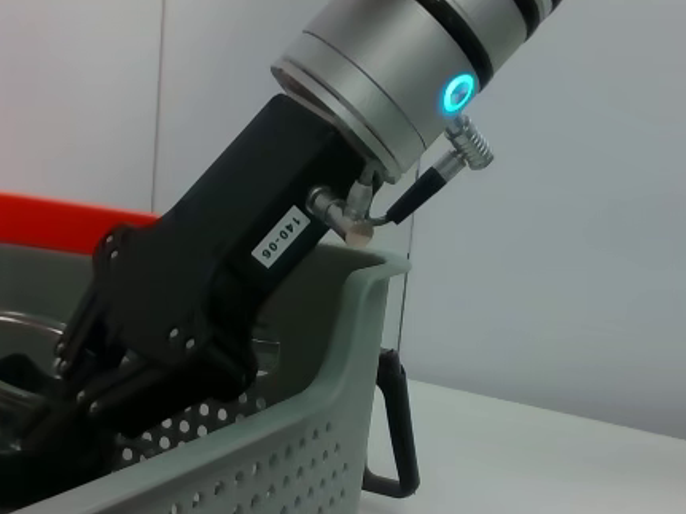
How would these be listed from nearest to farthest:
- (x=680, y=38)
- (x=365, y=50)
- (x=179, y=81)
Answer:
1. (x=365, y=50)
2. (x=179, y=81)
3. (x=680, y=38)

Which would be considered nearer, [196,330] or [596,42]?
[196,330]

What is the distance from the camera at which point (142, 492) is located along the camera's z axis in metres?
0.22

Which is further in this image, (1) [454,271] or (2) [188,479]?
(1) [454,271]

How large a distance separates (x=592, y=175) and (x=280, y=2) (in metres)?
0.36

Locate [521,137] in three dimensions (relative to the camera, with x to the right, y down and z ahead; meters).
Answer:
(0.175, -0.117, 0.957)

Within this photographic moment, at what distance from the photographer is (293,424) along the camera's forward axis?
28.1 centimetres

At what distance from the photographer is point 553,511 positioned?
0.65 meters

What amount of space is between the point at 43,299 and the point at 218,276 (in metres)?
0.17

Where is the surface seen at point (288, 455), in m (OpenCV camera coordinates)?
(-0.017, 0.062, 0.302)

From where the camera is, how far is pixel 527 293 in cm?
96.5

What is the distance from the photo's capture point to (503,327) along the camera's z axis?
0.98 m

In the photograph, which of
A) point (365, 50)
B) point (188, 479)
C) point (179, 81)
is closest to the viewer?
point (188, 479)

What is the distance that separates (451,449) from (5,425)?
470 millimetres

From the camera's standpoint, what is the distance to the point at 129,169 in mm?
617

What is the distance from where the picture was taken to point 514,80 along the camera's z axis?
0.96 m

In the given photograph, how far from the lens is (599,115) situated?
0.93 m

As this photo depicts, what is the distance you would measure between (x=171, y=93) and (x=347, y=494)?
1.191 feet

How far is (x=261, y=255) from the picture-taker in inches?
13.51

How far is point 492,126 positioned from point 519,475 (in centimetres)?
38.5

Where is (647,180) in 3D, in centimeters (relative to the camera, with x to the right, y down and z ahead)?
(28.4, -7.1, 91.4)

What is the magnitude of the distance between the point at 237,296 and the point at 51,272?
0.528 feet

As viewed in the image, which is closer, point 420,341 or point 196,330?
point 196,330
